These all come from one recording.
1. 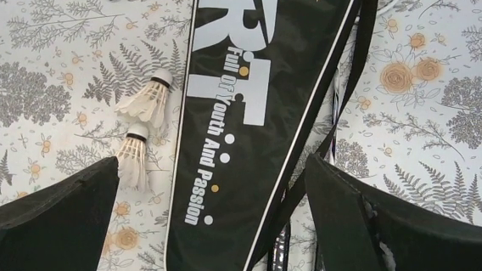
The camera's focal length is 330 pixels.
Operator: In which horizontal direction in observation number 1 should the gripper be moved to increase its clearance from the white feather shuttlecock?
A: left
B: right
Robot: B
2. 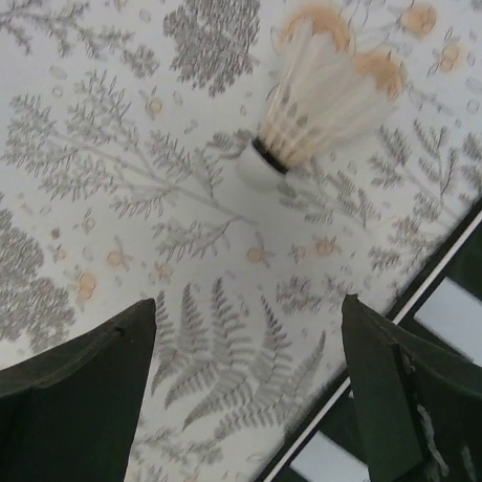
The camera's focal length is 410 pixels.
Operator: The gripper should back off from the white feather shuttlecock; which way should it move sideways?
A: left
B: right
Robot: A
